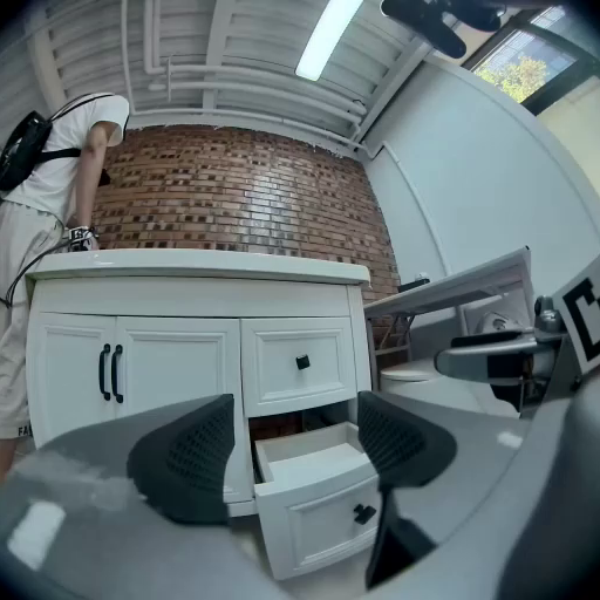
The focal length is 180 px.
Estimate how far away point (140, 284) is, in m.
0.321
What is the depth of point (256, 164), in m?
1.071
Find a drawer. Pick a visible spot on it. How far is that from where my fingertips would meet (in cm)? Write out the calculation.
Where the fingertips would meet: pixel (303, 383), depth ≈ 11.0 cm
Drawer: pixel (279, 384), depth ≈ 37.0 cm
Ahead = object depth - fingertip depth = 37.0 - 11.0 = 26.0 cm
Right of the fingertips ≈ -3.5 cm
Down from the fingertips ≈ 13.1 cm
Distance = sqrt(ahead^2 + right^2 + down^2) = sqrt(26.0^2 + (-3.5)^2 + 13.1^2) = 29.3 cm
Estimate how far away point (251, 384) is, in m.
0.351
